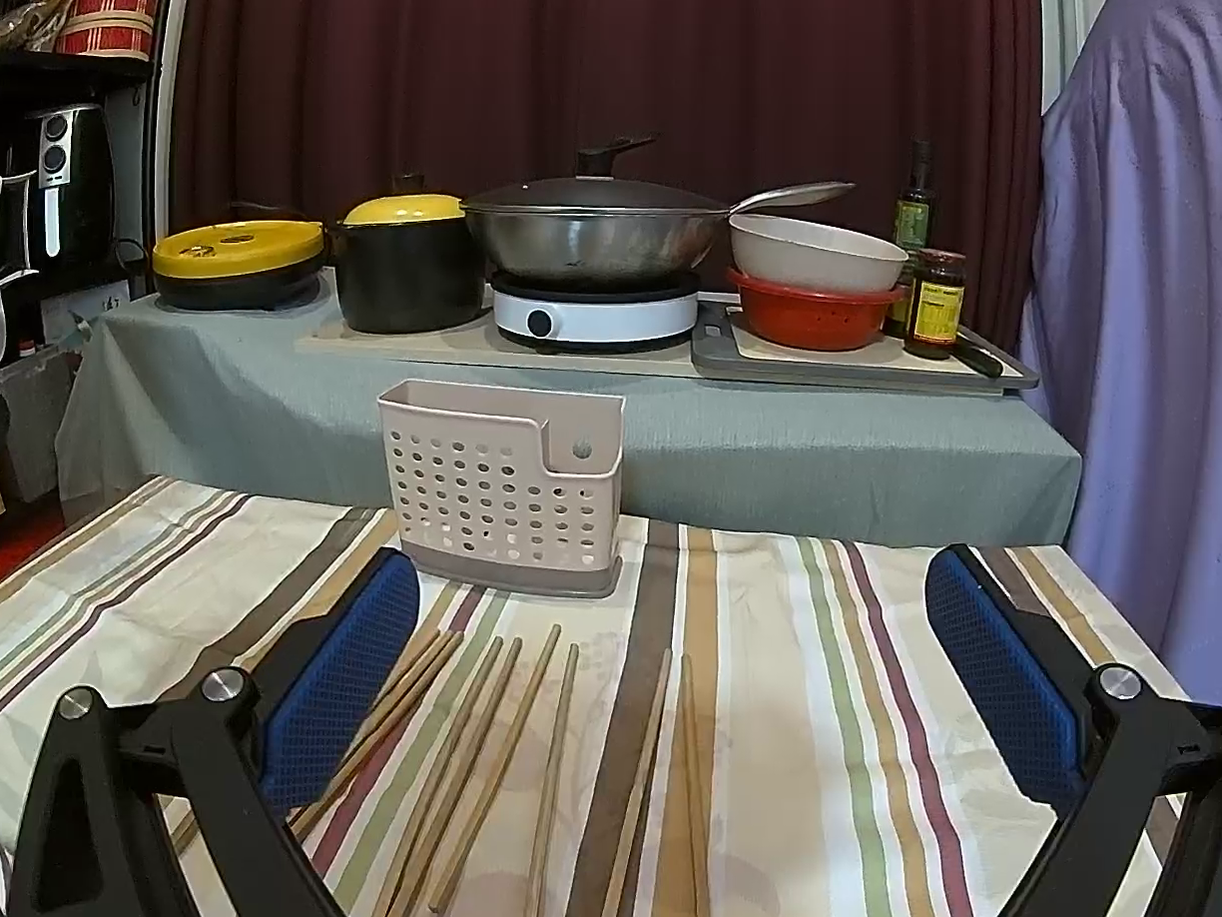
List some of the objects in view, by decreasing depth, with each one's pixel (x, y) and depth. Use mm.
1. green glass bottle: [914, 212], 739 mm
2. black pot: [407, 264], 708 mm
3. glass sauce jar: [931, 327], 696 mm
4. red plastic basin: [782, 315], 691 mm
5. gray tray: [716, 353], 670 mm
6. white induction cooker: [528, 314], 655 mm
7. white bowl: [804, 255], 642 mm
8. black wok with lid: [592, 227], 604 mm
9. beige plastic utensil basket: [509, 488], 432 mm
10. wooden chopstick: [414, 687], 335 mm

